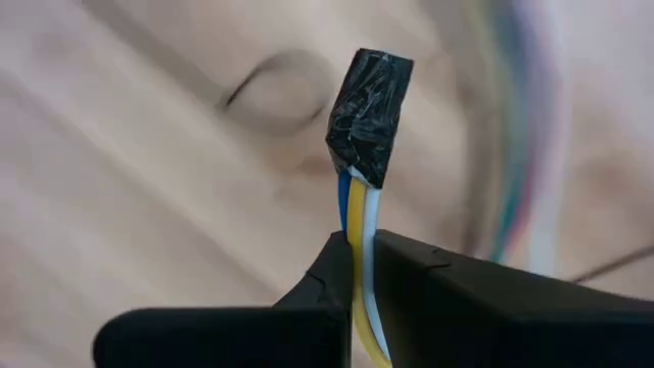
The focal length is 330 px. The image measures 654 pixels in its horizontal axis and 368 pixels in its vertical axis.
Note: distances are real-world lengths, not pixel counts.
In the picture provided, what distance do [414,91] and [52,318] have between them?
24.9cm

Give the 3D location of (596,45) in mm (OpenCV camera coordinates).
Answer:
(165, -87, 200)

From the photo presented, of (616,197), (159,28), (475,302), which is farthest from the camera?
(616,197)

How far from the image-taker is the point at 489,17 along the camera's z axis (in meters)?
0.19

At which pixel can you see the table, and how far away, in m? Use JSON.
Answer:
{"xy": [122, 184], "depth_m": 0.183}

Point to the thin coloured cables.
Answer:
(357, 221)

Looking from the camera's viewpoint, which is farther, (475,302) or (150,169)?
(150,169)

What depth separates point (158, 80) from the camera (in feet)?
0.58

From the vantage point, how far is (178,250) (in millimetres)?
192

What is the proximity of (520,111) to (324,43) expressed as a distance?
0.13 metres

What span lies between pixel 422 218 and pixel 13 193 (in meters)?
0.23

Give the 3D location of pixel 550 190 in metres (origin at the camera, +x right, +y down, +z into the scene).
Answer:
(0.145, 0.002, 0.213)

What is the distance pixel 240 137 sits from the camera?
18.6 cm

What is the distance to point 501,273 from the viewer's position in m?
0.06

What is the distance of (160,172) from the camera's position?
0.605 feet

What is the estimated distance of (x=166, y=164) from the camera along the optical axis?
0.18 metres

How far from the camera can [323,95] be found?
187 mm

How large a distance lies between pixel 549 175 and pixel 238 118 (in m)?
0.20

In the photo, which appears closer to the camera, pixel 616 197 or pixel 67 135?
pixel 67 135
